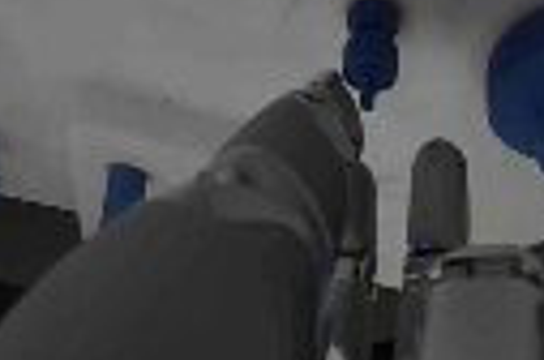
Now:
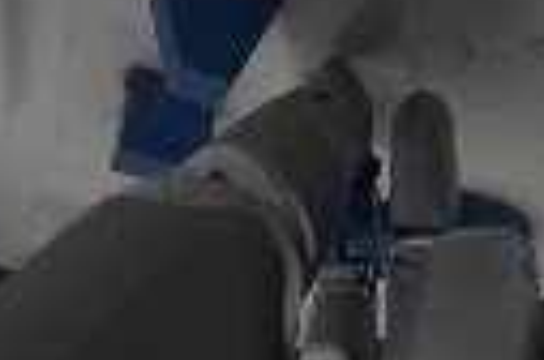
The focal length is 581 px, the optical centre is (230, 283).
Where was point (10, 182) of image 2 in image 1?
[30, 67]
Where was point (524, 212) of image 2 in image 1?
out of view
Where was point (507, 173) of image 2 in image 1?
out of view
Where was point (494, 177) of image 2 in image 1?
out of view
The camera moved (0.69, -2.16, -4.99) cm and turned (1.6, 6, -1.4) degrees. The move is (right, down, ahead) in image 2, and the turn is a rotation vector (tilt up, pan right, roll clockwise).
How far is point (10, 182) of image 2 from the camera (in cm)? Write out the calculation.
In image 1: (30, 67)
Lens distortion: too large to triangulate
Estimated depth ≈ 21.7 cm
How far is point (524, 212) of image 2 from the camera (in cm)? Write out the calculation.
In image 1: out of view, so can't triangulate
Estimated depth ≈ 15.7 cm
